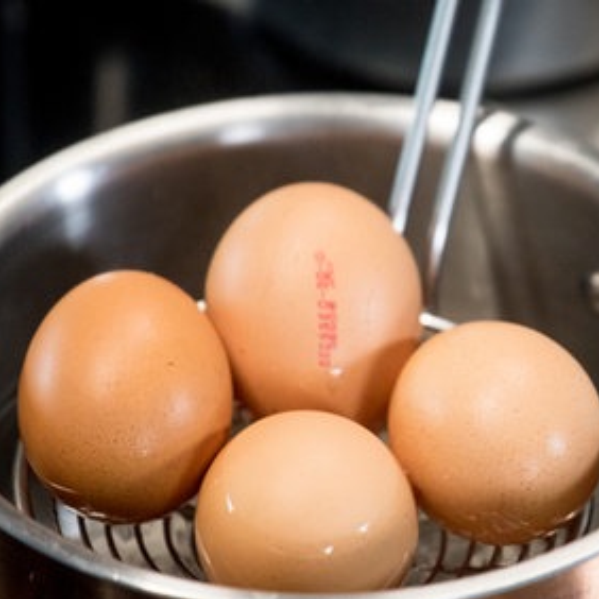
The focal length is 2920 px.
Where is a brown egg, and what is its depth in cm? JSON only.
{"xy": [124, 396], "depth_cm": 58.2}
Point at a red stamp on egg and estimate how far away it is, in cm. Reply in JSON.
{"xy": [326, 309], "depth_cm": 60.5}
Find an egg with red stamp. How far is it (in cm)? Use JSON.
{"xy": [315, 302], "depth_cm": 60.4}
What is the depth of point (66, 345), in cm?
58.9
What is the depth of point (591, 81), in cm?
83.8
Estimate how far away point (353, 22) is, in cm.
81.6
